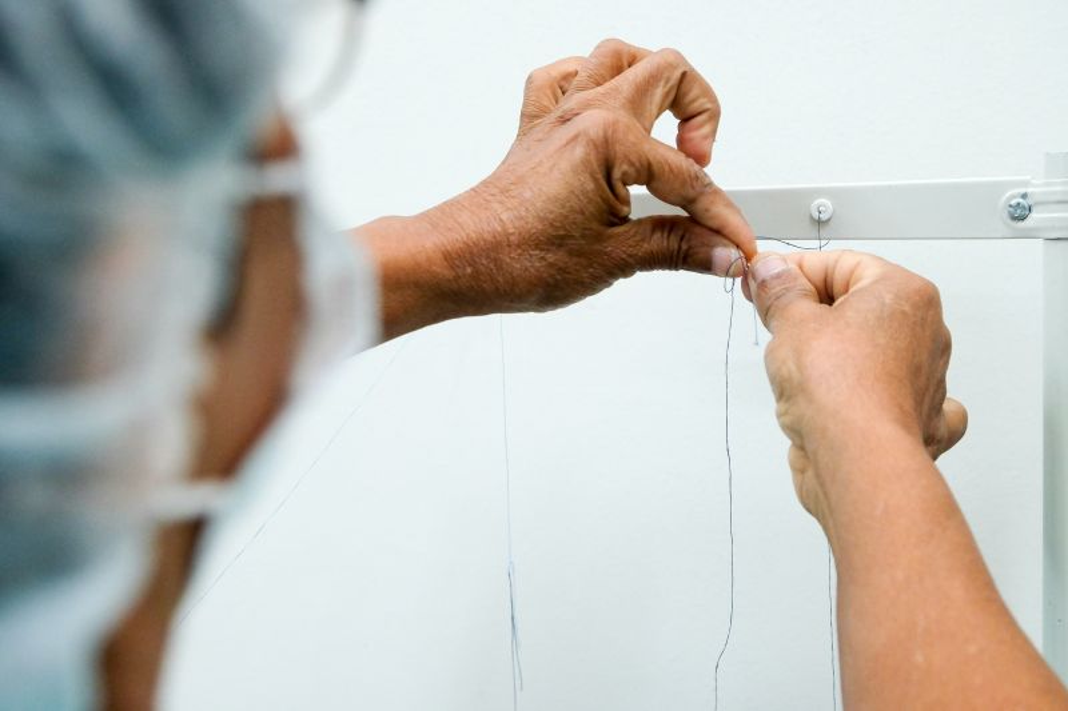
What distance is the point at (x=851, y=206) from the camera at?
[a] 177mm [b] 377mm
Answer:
b
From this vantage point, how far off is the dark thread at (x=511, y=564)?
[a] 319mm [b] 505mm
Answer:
b
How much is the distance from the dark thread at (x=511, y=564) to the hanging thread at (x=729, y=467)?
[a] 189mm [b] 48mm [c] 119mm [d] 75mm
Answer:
c
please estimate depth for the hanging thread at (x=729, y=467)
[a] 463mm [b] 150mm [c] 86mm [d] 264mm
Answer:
a
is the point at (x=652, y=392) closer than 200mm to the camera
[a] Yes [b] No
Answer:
b
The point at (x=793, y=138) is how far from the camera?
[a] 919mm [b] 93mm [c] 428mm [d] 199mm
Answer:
c
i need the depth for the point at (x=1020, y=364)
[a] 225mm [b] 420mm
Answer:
b
